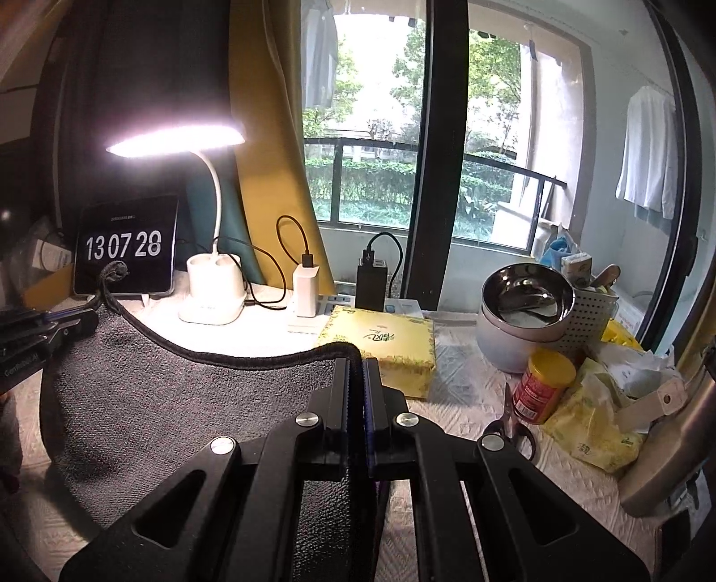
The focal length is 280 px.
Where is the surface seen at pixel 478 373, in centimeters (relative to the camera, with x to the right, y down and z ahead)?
(15.2, 9.9, 30.5)

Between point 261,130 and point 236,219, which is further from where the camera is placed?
point 236,219

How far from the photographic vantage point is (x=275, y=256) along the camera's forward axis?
415mm

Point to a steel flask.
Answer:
[671,439]

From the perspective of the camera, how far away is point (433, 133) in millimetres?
395

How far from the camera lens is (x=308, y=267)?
356 millimetres

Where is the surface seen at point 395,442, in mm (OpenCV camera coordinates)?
(12, 44, 73)

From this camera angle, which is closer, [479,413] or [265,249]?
[479,413]

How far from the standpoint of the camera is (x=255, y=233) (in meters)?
0.41

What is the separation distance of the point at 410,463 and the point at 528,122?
9.587 ft

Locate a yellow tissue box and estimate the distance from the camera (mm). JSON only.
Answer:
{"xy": [381, 345], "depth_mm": 267}

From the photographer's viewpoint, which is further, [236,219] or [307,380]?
[236,219]

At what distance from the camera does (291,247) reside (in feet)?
1.30

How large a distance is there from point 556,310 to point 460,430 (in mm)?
180

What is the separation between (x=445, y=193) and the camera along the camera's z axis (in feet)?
1.43

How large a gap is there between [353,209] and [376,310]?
1850 millimetres

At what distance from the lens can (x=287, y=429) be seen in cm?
7.2

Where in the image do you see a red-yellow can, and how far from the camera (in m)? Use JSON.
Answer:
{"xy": [544, 385], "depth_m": 0.208}

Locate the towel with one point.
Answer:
[179,403]

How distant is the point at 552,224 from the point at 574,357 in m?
1.94

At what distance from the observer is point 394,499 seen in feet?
0.54
